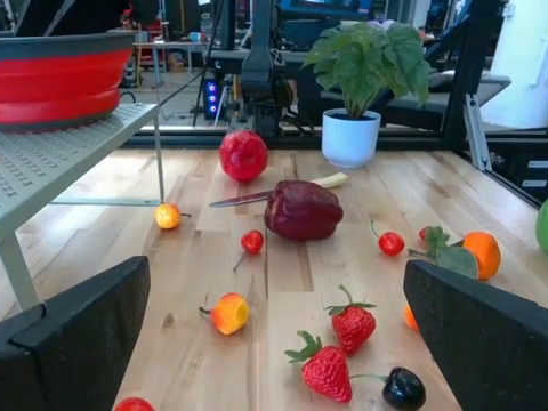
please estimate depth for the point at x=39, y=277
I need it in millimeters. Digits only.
356
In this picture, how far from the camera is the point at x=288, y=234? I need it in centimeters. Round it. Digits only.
42
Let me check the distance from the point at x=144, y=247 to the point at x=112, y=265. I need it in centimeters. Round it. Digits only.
4
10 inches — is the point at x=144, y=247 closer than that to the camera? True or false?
False
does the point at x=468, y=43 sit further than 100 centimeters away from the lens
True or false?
False
